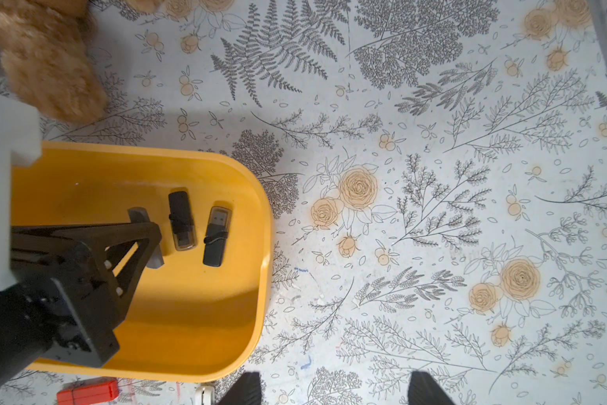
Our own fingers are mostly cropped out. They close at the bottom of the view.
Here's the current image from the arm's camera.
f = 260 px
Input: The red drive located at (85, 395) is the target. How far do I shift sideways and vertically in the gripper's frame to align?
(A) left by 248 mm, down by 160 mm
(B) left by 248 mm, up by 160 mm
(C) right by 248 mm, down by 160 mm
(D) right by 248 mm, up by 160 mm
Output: (A)
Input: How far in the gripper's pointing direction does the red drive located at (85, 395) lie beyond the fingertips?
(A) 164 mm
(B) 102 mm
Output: (B)
